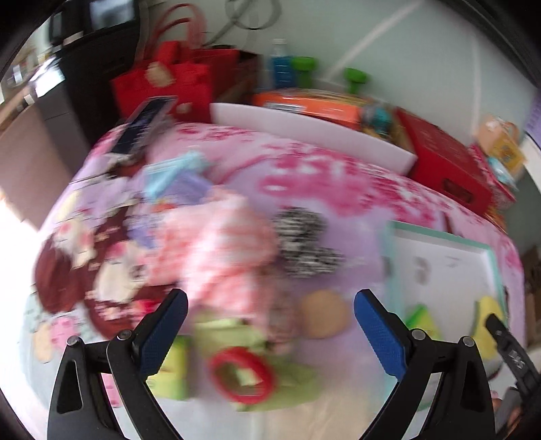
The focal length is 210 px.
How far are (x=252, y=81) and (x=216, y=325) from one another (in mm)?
614

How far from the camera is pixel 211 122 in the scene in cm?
38.5

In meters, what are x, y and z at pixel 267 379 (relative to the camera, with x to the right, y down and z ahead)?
(-0.002, 0.110, 0.128)

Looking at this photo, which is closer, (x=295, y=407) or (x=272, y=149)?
(x=295, y=407)

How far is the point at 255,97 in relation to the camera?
1.327 ft

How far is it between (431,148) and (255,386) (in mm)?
544

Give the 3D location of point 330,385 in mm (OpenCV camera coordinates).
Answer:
(60, 150, 159)

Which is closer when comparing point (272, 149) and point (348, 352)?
point (348, 352)

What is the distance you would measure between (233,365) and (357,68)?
28.46 inches

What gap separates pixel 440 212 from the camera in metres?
0.29

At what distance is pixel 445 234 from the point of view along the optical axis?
23.4cm

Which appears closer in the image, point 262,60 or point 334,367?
point 334,367

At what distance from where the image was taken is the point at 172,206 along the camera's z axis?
0.22 metres

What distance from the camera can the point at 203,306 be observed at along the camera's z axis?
0.17 m

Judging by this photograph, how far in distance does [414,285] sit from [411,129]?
1.353 ft

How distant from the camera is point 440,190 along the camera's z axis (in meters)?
0.38

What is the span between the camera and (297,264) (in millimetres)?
190

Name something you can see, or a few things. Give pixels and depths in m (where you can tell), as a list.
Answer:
- pink patterned soft cloth (219, 244): 0.165 m
- dark flat box (144, 122): 0.300 m
- red ring (241, 378)
- red bag (169, 81): 0.328 m
- white board (304, 125): 0.343 m
